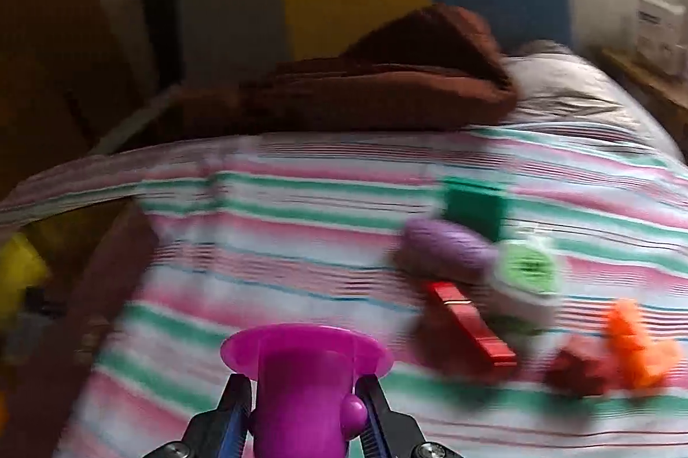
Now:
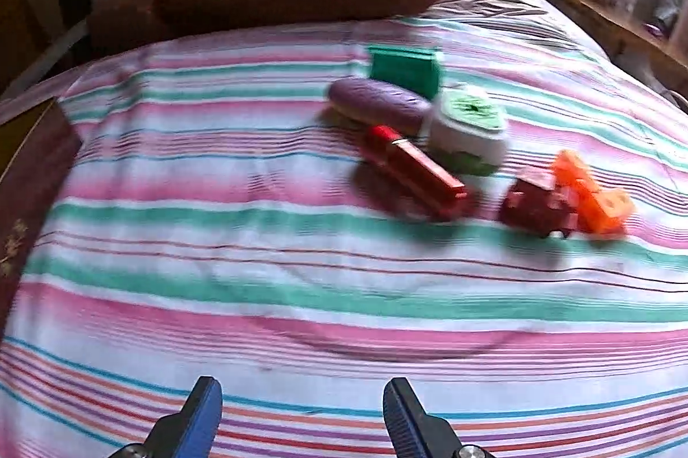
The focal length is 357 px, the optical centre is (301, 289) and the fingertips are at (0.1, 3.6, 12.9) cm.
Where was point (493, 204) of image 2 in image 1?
[540, 364]
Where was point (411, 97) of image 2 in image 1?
[473, 244]
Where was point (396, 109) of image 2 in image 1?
[458, 259]
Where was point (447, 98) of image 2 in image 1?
[506, 253]
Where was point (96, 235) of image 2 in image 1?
[166, 346]
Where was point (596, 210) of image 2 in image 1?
[639, 369]
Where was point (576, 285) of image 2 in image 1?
[601, 450]
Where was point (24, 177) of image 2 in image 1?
[105, 269]
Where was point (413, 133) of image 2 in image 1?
[472, 282]
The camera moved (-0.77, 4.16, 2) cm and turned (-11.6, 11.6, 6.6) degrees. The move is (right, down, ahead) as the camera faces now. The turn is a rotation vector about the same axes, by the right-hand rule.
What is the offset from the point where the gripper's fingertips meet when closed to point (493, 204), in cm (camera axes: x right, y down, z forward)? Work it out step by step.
Same point in image 1: (540, 364)
Lens distortion: too large to triangulate
Depth by eye ~ 18.4 cm
Right of the camera ~ 11.3 cm
Down from the camera ~ -5.0 cm
From the fingertips = (right, down, depth) - fingertips = (11.3, -5.0, 18.4) - (0.1, 3.6, 12.9) = (11.2, -8.6, 5.5) cm
Would the fingertips close on that exact spot? no
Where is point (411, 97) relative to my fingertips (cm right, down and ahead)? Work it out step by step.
Same point in image 1: (473, 244)
Lens distortion: too large to triangulate
Depth by eye ~ 20.1 cm
Right of the camera ~ 7.2 cm
Down from the camera ~ -12.6 cm
From the fingertips = (right, down, depth) - fingertips = (7.2, -12.6, 20.1) - (0.1, 3.6, 12.9) = (7.1, -16.2, 7.2) cm
Would the fingertips close on that exact spot? no
